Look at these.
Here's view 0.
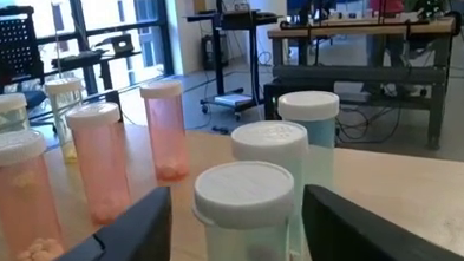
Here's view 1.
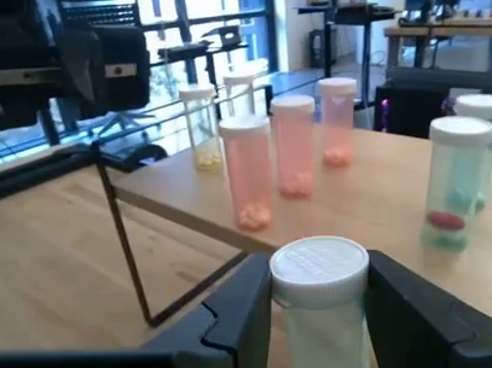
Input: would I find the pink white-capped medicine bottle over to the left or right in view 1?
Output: right
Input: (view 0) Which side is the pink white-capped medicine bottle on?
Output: left
